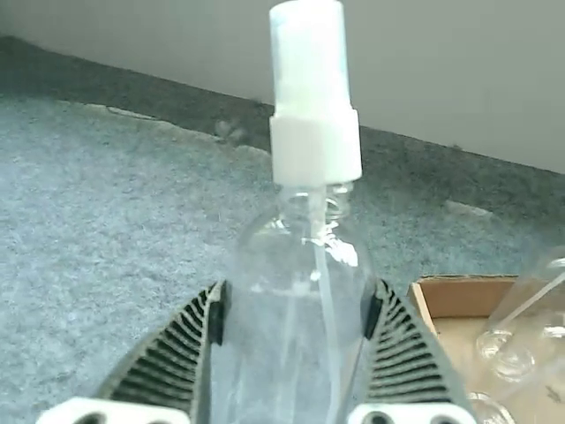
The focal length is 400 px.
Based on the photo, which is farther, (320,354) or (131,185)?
(131,185)

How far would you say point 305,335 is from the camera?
0.321 ft

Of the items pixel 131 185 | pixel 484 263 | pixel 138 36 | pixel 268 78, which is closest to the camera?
pixel 484 263

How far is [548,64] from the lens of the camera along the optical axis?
0.359 m

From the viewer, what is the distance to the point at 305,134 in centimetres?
8.8

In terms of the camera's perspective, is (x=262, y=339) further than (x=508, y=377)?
No

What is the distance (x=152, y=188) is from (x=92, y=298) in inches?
4.86

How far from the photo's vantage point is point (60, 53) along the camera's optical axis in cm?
59.6

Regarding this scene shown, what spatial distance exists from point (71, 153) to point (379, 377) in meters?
0.420

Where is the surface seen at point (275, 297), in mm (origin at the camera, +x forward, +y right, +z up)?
(100, -4, -21)

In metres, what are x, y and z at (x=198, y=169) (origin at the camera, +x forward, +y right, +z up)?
(0.401, -0.096, 0.043)

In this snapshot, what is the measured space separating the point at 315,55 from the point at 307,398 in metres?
0.083

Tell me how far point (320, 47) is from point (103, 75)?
0.555 m

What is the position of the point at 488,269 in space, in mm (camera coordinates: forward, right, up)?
(319, 156, -46)

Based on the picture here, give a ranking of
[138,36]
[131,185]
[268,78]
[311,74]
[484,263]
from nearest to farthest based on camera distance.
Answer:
[311,74] → [484,263] → [131,185] → [268,78] → [138,36]

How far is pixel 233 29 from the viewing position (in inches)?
18.26

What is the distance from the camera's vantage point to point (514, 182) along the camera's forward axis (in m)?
0.402

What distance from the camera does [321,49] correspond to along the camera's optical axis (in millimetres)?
84

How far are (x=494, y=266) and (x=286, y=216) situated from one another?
279mm

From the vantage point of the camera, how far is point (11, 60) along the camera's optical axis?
1.883ft

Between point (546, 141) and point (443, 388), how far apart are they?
0.402m

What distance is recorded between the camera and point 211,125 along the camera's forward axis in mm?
462

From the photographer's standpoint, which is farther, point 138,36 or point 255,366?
point 138,36
